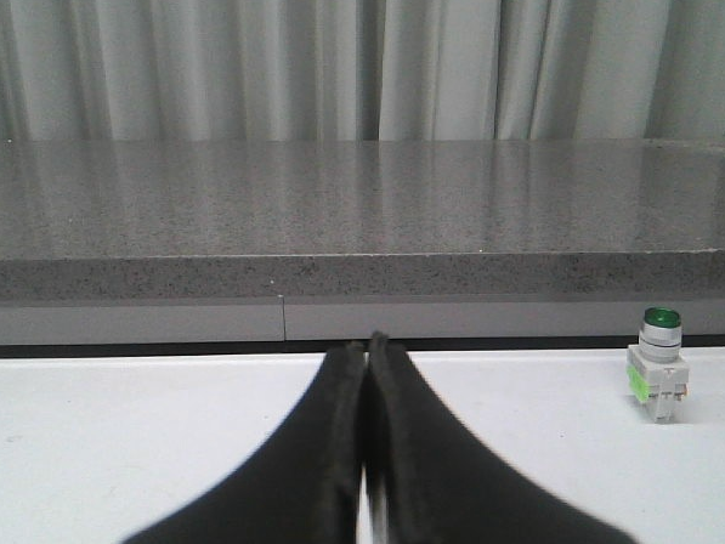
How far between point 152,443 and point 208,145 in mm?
745

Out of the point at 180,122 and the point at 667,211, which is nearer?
the point at 667,211

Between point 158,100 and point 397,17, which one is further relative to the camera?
point 158,100

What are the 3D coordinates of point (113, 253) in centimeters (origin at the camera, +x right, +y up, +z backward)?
(-21.5, 1.7, -51.9)

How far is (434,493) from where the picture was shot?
0.225 feet

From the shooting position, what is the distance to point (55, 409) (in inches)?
18.50

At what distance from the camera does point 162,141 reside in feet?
3.662

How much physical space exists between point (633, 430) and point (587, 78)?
87.3cm

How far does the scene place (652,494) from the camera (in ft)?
1.242

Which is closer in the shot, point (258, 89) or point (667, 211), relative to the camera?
point (667, 211)

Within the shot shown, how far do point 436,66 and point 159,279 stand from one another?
2.418ft

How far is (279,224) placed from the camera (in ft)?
1.982

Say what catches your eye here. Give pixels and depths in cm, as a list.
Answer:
- green-capped switch (660, 366): 43.1 cm

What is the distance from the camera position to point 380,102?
1.077 meters

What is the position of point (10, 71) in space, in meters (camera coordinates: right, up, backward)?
(-0.633, 0.362, -1.068)

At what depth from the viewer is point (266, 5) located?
3.337ft

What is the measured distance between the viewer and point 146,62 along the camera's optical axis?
42.57 inches

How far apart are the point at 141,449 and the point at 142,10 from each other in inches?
35.16
